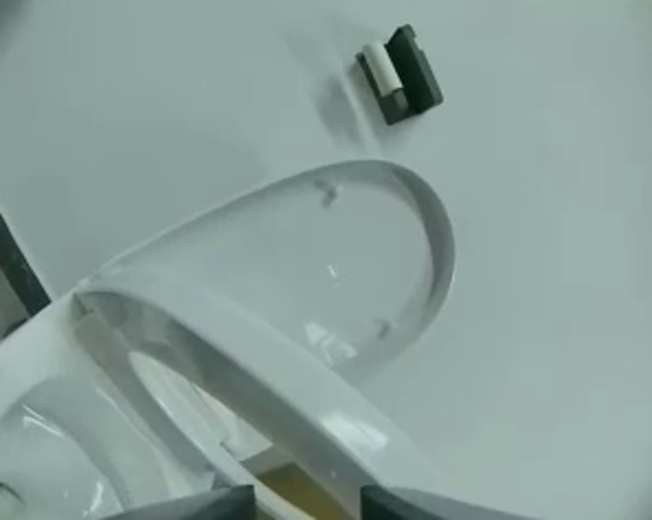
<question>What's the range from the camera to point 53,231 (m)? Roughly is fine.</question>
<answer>0.68 m from the camera.</answer>
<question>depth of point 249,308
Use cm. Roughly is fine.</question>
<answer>Depth: 52 cm.</answer>
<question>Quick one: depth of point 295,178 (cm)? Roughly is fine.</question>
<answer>49 cm or so.</answer>
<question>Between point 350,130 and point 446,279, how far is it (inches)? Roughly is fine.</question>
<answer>15 in or so.</answer>
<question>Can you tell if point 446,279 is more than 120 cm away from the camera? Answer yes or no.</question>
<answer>No</answer>
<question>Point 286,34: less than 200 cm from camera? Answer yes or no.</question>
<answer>Yes</answer>
